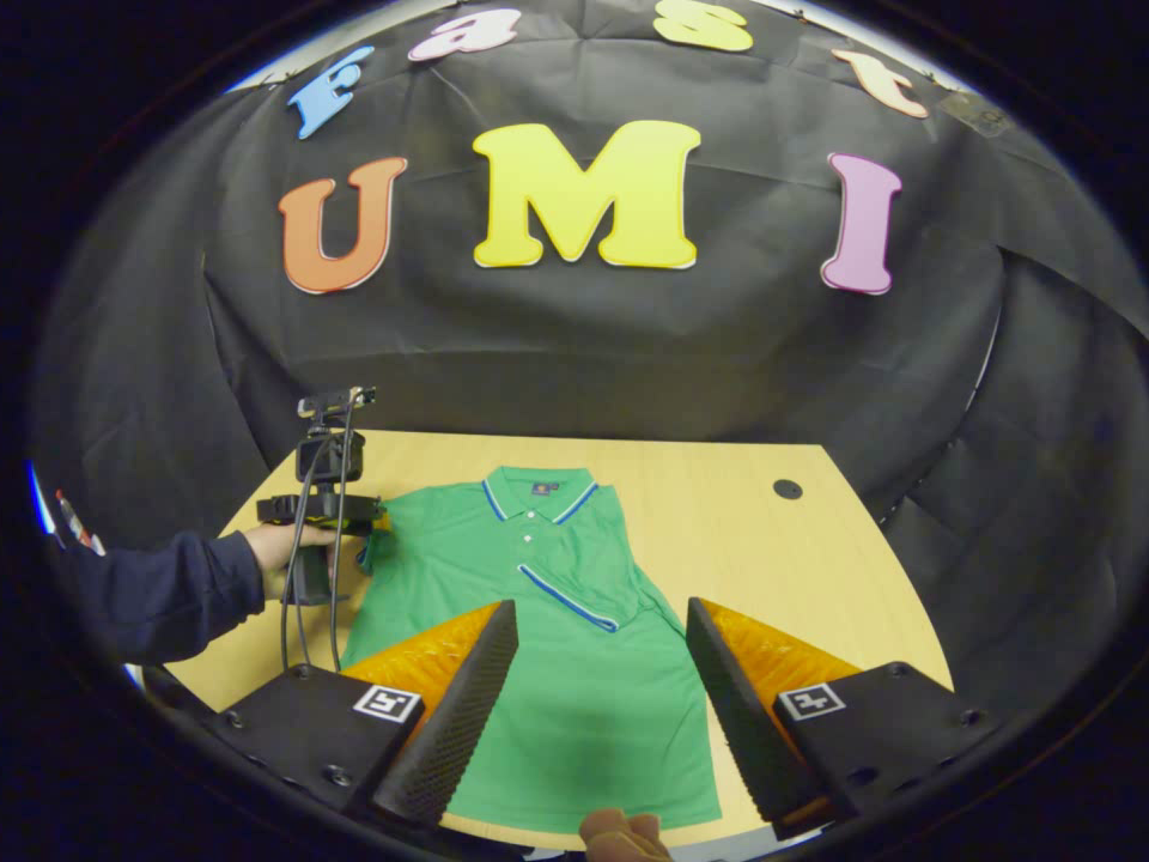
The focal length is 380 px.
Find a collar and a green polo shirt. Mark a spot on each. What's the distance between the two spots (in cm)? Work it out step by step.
Collar: at (514, 501), depth ≈ 57.6 cm
Green polo shirt: at (593, 606), depth ≈ 41.0 cm
Difference in the image plane ≈ 16.7 cm
Depth difference = 57.6 − 41.0 = 16.6 cm
Distance = √(difference in the image plane² + depth difference²) = √(16.7² + 16.6²) = 23.5 cm
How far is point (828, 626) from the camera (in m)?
0.370
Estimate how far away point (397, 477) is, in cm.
61.6
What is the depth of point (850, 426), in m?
0.691
